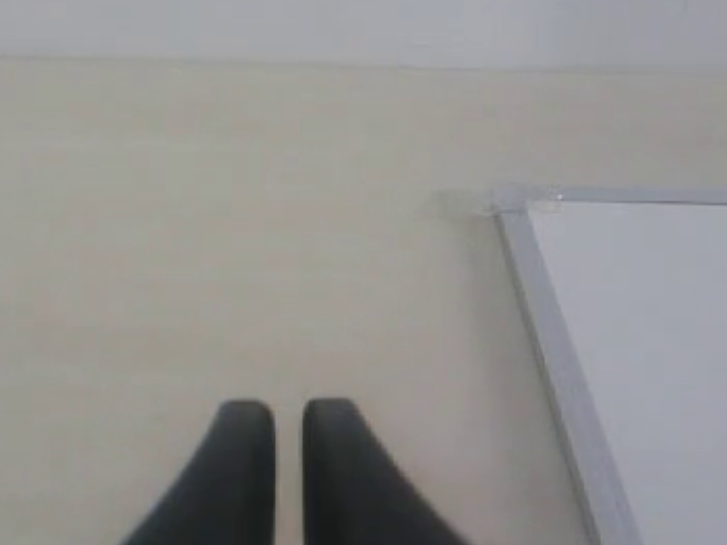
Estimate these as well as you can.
In this photo, of the spot at column 427, row 386 and the spot at column 462, row 85, the more distant one is the spot at column 462, row 85.
Seen from the camera, the spot at column 684, row 299 lies at a depth of 459 millimetres.
The spot at column 386, row 239 sits 499 millimetres from the camera.
The estimated distance from the spot at column 386, row 239 to the spot at column 427, row 386 is 108 millimetres.
From the look of it, the spot at column 175, row 218 is 506 millimetres from the camera.
The nearer to the camera, of the spot at column 27, row 94 and the spot at column 21, row 429, is the spot at column 21, row 429.
